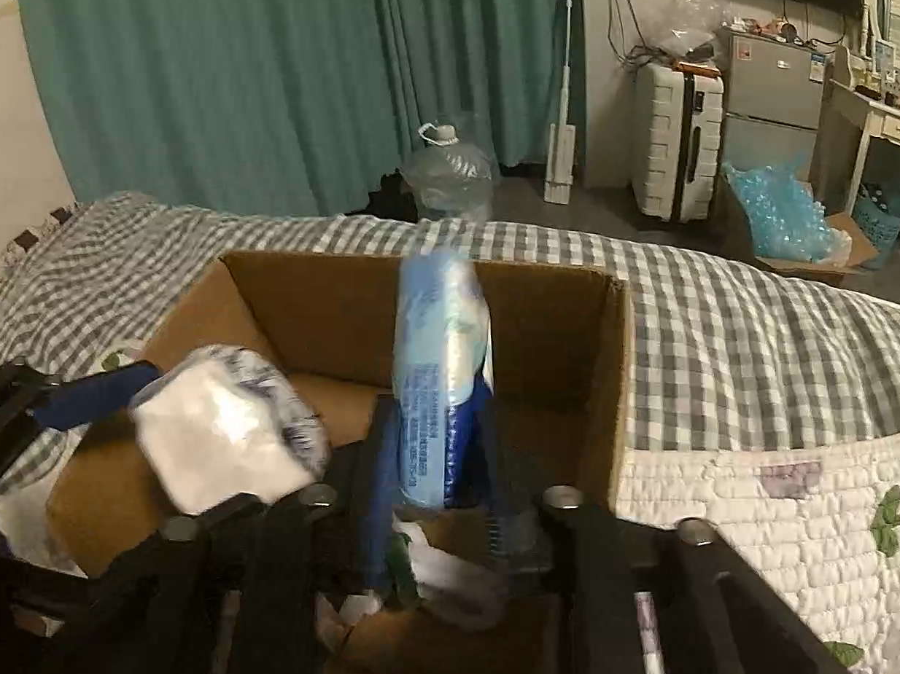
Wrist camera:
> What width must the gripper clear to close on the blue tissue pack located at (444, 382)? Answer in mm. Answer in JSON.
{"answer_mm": 28}
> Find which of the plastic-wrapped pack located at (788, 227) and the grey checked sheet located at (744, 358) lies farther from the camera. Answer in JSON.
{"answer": "plastic-wrapped pack"}
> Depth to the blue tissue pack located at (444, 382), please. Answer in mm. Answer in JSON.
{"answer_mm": 116}
